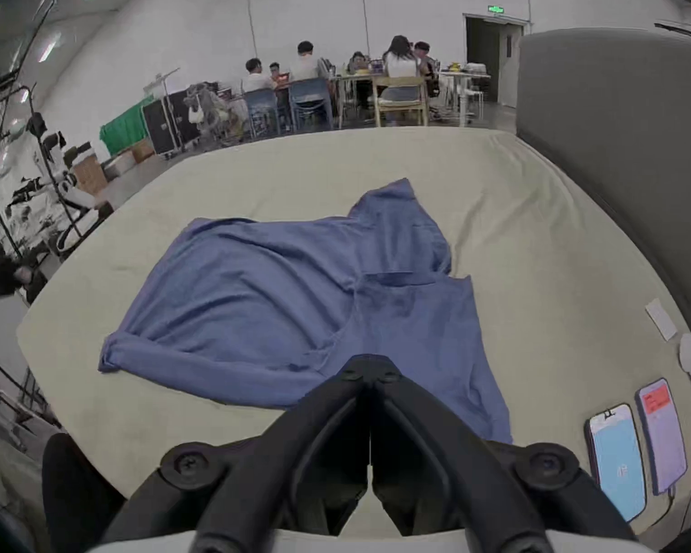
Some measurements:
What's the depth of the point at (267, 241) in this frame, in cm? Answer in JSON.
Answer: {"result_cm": 50.3}
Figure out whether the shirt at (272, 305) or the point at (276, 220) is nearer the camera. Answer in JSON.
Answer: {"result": "shirt at (272, 305)"}
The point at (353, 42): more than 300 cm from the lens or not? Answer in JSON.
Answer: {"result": true}
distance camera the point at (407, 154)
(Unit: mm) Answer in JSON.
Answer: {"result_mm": 797}
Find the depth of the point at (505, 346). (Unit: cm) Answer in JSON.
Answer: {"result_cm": 28.3}
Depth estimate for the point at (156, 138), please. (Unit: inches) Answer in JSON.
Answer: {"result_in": 154.0}
